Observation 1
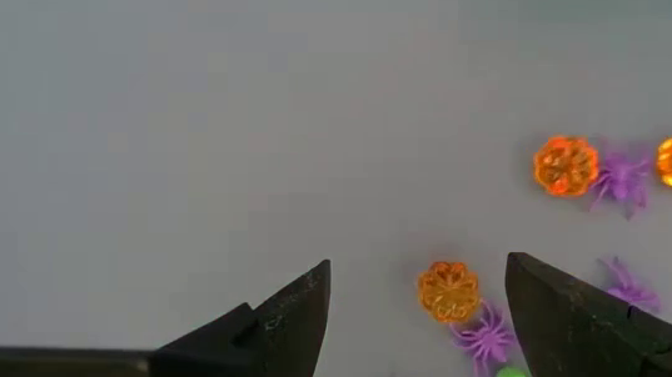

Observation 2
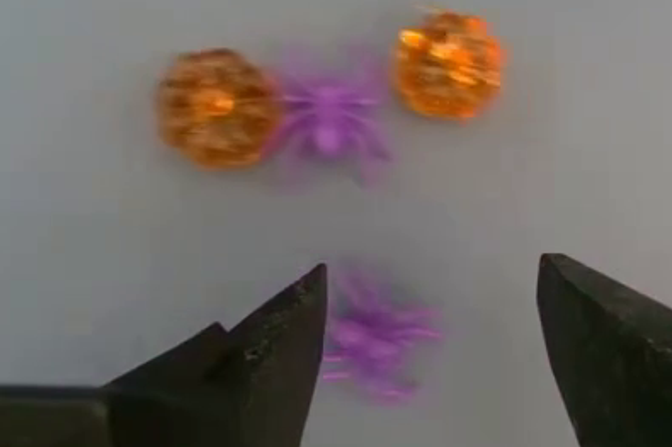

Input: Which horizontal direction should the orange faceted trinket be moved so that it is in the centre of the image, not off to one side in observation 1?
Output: Left
